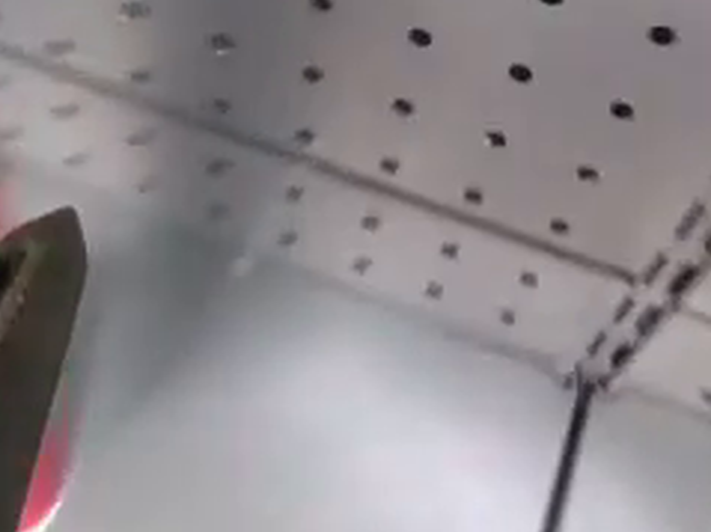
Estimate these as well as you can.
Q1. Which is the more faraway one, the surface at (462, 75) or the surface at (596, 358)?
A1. surface at (596, 358)

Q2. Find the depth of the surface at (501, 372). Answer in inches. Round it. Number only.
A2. 14

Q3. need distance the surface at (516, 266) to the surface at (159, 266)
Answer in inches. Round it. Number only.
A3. 5

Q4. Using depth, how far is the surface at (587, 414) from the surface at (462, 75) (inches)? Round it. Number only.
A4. 6

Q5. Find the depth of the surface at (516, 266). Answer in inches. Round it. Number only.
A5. 12

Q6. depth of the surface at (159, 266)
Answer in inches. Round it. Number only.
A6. 14

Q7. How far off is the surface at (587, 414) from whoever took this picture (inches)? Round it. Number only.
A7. 13

